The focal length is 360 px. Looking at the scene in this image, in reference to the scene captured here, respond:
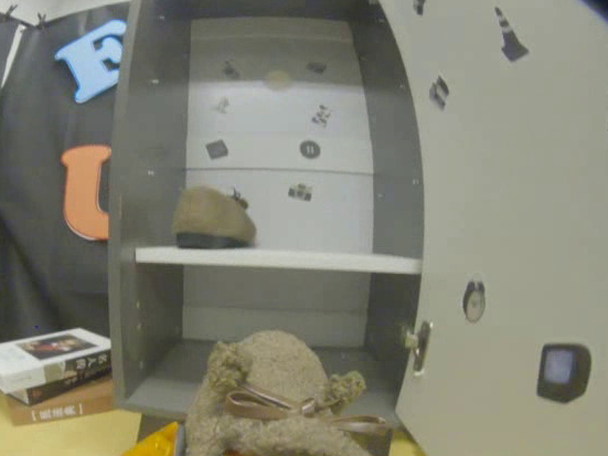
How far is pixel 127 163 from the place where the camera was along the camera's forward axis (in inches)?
14.12

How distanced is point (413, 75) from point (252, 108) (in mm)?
373

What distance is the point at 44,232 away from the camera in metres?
0.789

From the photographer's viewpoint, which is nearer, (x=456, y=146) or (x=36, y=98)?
(x=456, y=146)

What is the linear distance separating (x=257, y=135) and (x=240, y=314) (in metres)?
0.375

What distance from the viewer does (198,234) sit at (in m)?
0.386

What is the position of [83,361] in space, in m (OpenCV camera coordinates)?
(-0.327, 0.227, 0.434)

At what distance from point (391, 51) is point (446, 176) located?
29.0cm

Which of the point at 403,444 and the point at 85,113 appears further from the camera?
the point at 85,113

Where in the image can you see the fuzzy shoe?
(276, 403)

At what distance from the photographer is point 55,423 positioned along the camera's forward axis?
1.165 feet

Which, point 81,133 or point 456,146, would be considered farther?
point 81,133

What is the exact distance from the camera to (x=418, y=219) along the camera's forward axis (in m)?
0.421

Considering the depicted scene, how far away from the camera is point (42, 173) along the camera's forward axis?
811 millimetres

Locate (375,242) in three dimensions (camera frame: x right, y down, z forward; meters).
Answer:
(0.128, 0.025, 0.634)

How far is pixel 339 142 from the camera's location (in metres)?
0.670

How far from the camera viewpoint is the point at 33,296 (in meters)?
0.776

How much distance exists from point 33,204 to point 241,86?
66.4cm
